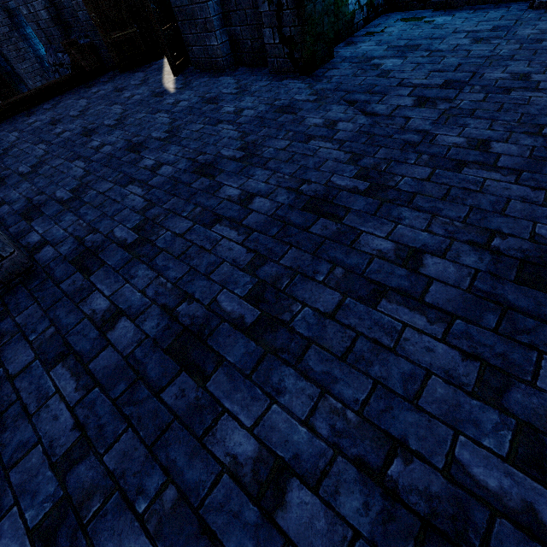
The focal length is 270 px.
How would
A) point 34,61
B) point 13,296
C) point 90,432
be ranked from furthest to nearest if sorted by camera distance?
point 34,61 → point 13,296 → point 90,432

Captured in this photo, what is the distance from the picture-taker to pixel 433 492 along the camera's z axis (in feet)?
3.58

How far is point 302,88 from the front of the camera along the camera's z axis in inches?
157

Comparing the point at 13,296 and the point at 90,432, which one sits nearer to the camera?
the point at 90,432

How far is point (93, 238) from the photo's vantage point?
8.63ft

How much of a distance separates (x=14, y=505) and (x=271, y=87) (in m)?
5.13

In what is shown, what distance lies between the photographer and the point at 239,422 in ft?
4.54

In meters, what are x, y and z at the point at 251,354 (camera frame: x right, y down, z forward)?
(-0.13, 0.47, 1.60)

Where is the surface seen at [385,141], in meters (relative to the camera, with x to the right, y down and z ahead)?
(1.11, -1.31, 2.72)

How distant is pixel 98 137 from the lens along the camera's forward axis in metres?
4.33

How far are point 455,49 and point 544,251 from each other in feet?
12.9

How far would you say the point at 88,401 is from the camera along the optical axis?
1.61m

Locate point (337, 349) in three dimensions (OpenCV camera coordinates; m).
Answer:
(0.35, 0.42, 1.52)

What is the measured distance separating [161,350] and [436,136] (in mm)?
3021

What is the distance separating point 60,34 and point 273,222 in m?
10.7

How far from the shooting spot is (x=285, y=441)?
1.29 metres

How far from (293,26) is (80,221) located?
391cm

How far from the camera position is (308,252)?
2002 millimetres

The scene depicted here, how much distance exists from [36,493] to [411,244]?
253cm

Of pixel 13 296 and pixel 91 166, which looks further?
pixel 91 166

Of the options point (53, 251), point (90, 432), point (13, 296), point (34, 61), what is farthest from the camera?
point (34, 61)

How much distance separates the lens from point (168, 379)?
1599 mm

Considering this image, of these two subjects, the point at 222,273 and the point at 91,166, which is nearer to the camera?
the point at 222,273
